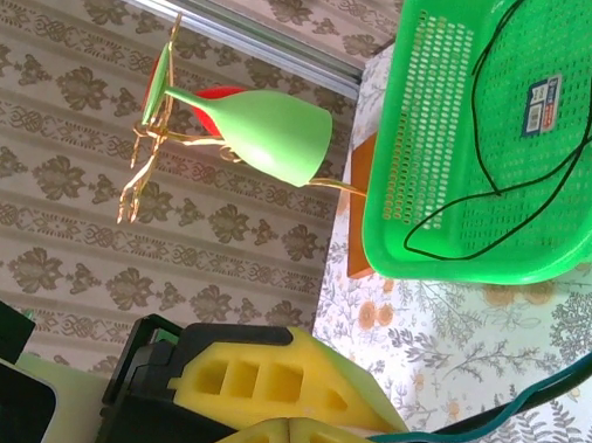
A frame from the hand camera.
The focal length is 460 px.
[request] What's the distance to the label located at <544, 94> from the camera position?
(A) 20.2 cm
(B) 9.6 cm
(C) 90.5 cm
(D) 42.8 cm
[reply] (D) 42.8 cm
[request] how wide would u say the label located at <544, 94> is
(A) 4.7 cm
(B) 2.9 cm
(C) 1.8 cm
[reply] (B) 2.9 cm
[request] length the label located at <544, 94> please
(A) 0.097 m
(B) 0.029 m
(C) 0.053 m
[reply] (C) 0.053 m
